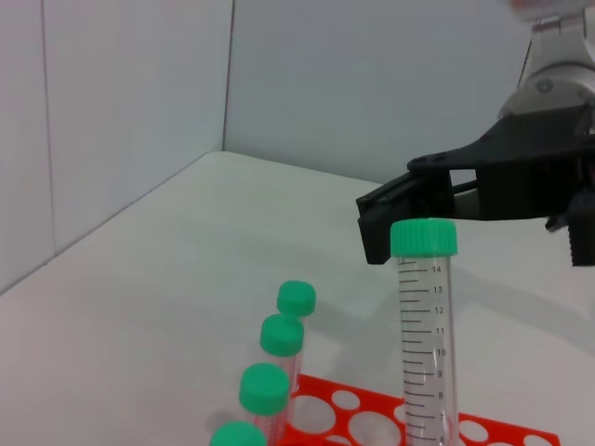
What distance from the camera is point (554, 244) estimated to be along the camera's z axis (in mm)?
696

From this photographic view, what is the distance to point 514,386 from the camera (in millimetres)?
444

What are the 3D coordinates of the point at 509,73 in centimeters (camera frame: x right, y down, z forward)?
(27.4, -19.2, 72.2)

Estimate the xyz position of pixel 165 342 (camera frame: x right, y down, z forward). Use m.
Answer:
(-0.096, 0.089, 0.432)

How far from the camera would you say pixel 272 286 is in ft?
1.711

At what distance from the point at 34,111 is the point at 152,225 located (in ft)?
0.597

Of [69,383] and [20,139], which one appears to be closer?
[69,383]

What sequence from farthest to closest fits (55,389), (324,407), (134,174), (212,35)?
(212,35) > (134,174) > (55,389) > (324,407)

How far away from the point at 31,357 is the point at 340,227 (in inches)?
14.28

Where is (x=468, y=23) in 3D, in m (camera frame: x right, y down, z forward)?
(0.219, -0.251, 0.709)

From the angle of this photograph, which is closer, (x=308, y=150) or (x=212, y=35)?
(x=212, y=35)

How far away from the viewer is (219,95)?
0.795m

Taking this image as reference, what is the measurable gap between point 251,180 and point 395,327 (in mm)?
325

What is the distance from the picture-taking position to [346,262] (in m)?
0.583

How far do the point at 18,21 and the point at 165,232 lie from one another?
24.3cm

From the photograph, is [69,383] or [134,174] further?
[134,174]

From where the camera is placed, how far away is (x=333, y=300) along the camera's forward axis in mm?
515

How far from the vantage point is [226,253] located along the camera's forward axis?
22.27 inches

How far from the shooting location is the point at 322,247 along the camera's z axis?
60.5 centimetres

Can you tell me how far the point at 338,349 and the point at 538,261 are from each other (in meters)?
0.316

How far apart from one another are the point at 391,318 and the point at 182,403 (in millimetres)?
207

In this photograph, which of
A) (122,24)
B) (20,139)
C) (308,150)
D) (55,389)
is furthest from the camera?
(308,150)

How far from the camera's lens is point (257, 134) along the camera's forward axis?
0.830 metres
